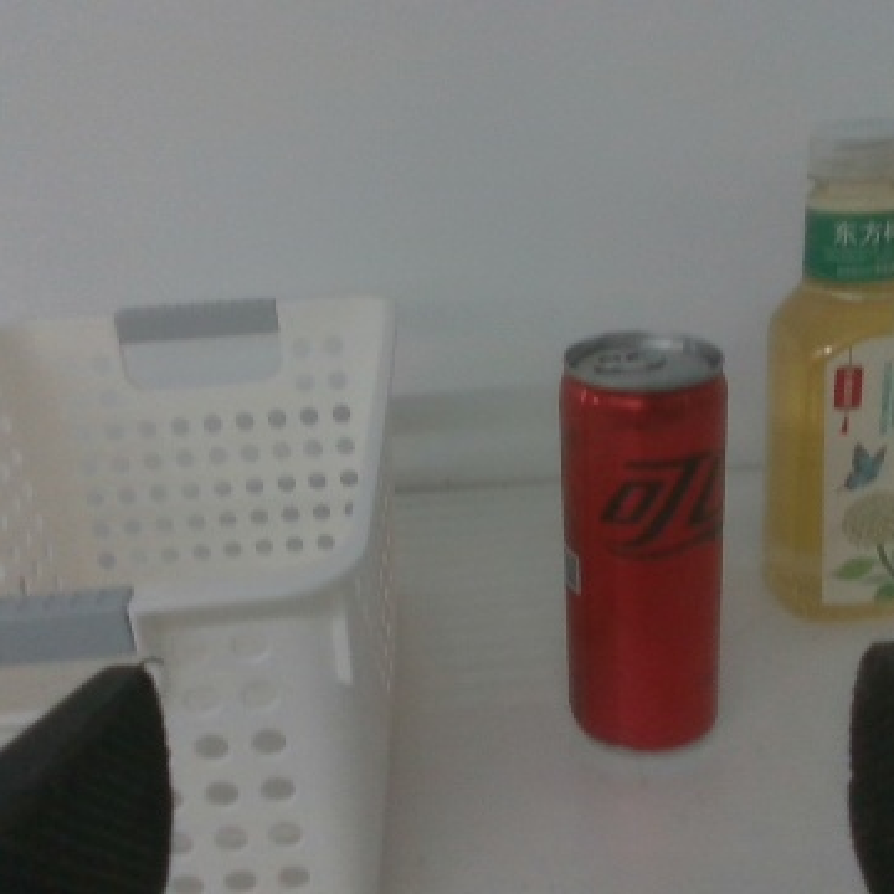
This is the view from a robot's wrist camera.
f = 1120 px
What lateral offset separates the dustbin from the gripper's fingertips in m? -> left by 0.119
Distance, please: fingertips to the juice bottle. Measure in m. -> 0.374
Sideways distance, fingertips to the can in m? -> right by 0.055
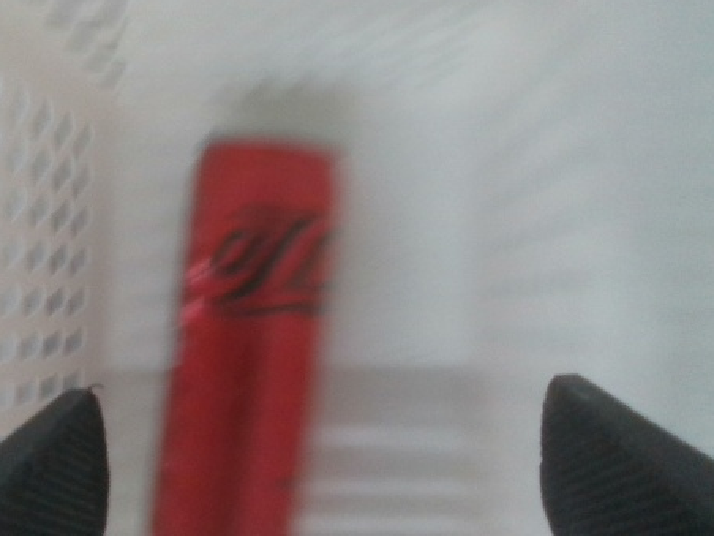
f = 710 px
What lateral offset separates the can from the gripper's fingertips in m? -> left by 0.019
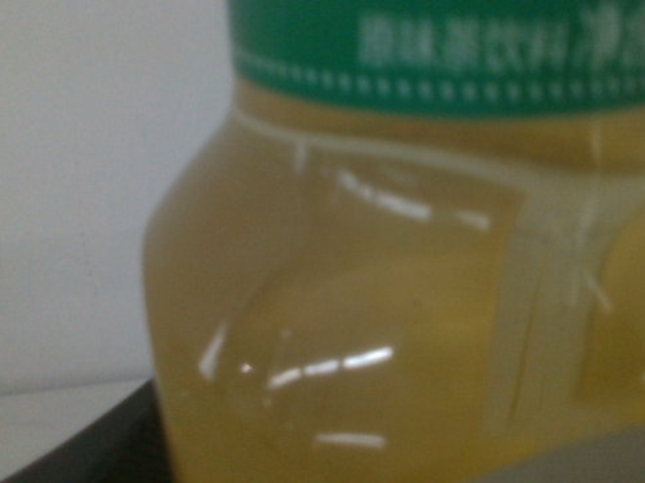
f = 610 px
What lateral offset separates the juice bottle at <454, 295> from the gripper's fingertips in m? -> right by 0.030
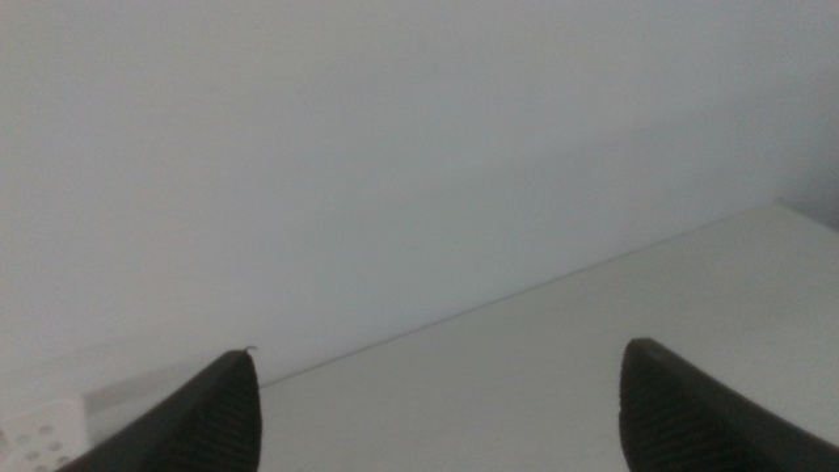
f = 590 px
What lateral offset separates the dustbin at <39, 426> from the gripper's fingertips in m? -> left by 0.287
